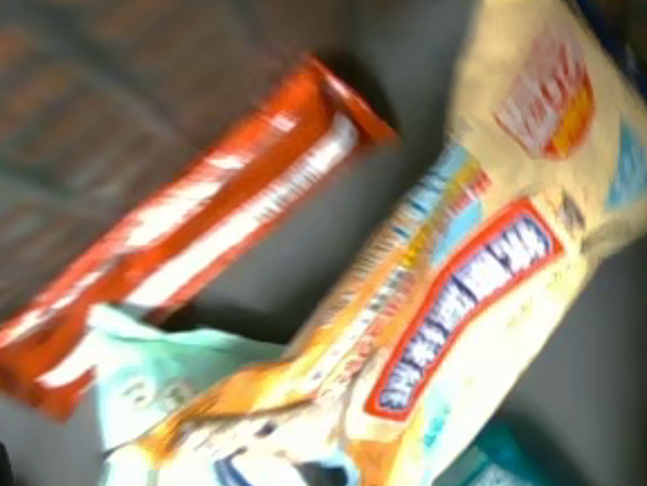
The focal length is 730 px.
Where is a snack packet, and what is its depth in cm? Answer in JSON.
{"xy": [169, 246], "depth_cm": 26.6}
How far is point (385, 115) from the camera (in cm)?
29.1
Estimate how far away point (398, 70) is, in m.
0.293
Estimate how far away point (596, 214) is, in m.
0.234
